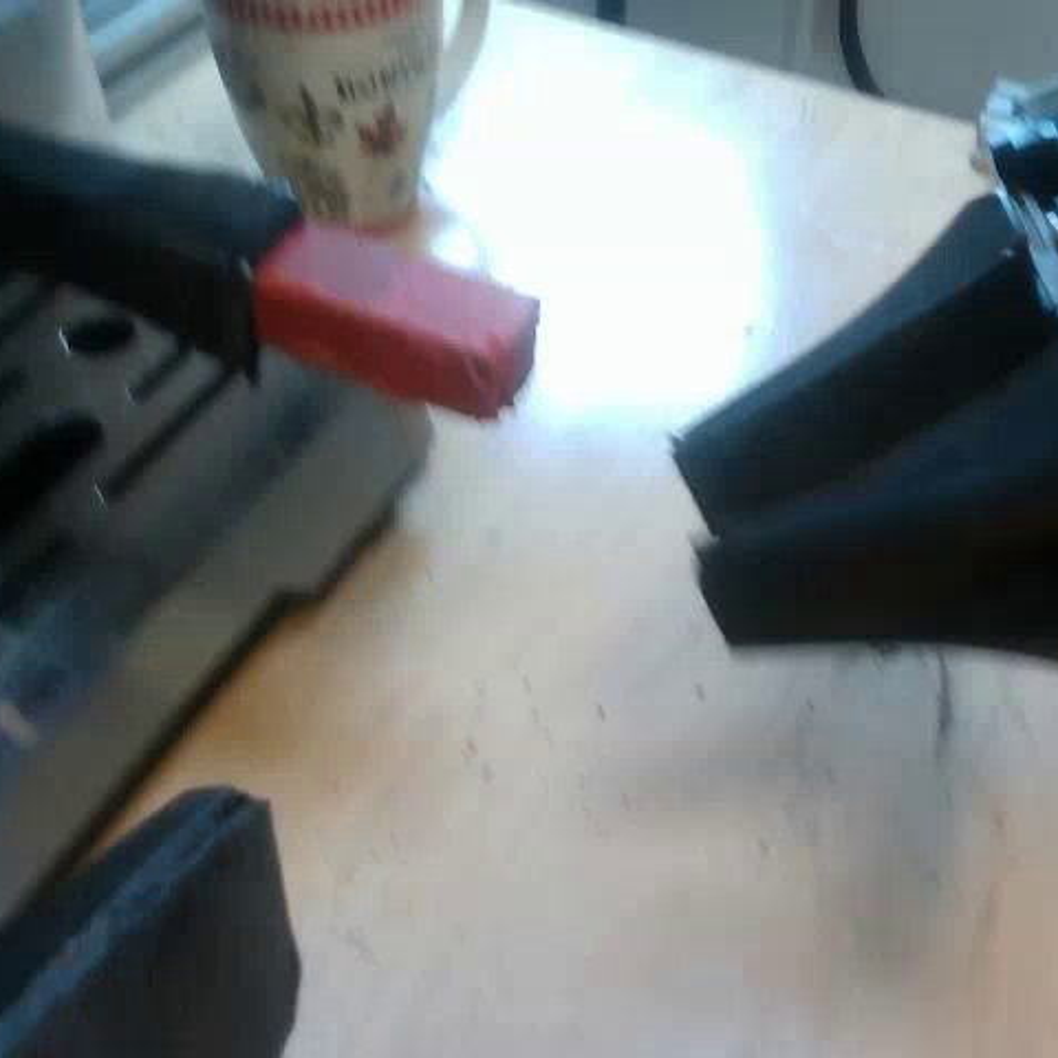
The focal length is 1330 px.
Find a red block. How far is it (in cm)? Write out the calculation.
Position in the image: (393, 329)
Opposite edges: (257, 268), (529, 371)
Apparent size = √((529 − 257)² + (371 − 268)²) = 291 px
Actual size ≈ 4.9 cm
Distance = focal length × actual size / apparent size = 1330 × 4.9 / 291 = 22.4 cm
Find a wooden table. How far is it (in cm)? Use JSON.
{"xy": [611, 728], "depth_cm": 36.1}
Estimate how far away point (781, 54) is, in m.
1.300
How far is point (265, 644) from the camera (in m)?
0.372
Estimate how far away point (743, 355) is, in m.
0.477
